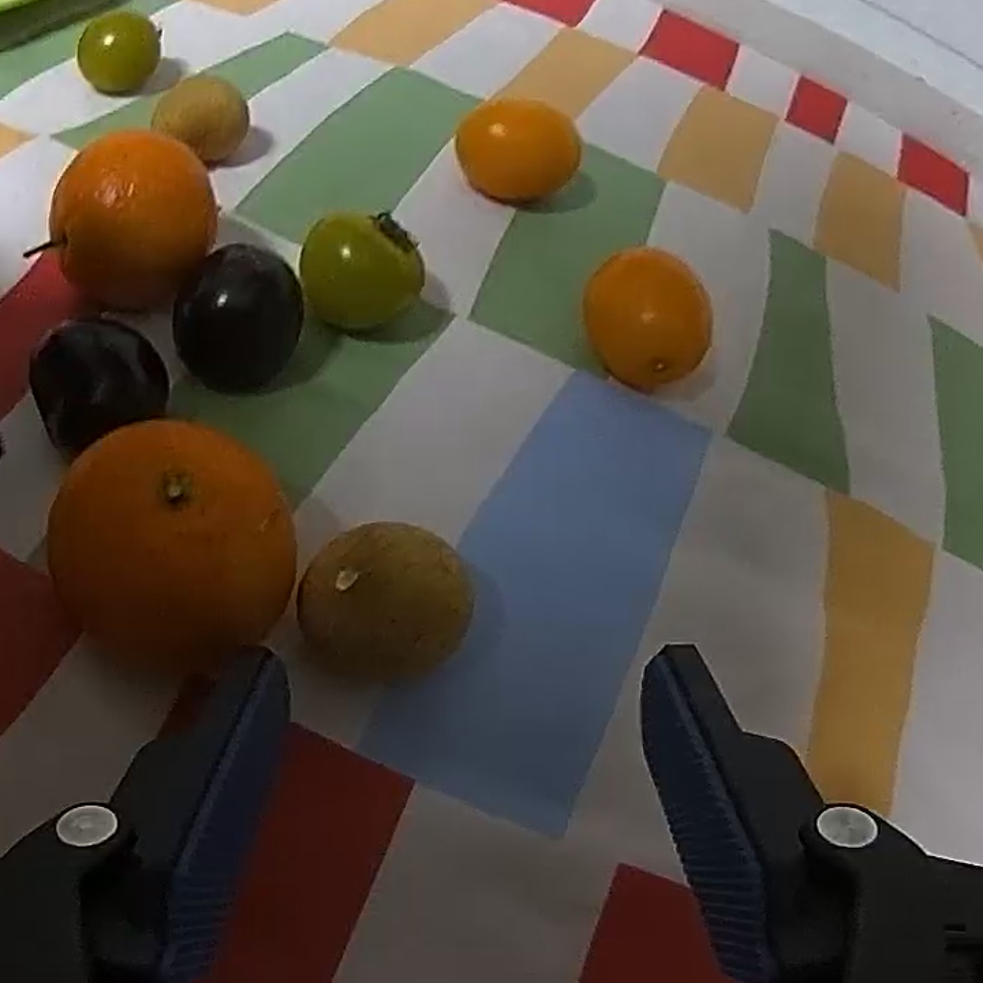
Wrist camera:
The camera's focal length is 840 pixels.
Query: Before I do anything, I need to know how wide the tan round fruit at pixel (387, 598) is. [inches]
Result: 1.1 inches
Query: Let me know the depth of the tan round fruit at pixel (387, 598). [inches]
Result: 5.1 inches
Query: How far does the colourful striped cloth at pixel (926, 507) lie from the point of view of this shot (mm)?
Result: 206 millimeters
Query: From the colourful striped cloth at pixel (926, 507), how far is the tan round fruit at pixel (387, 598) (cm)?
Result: 15.9 centimeters
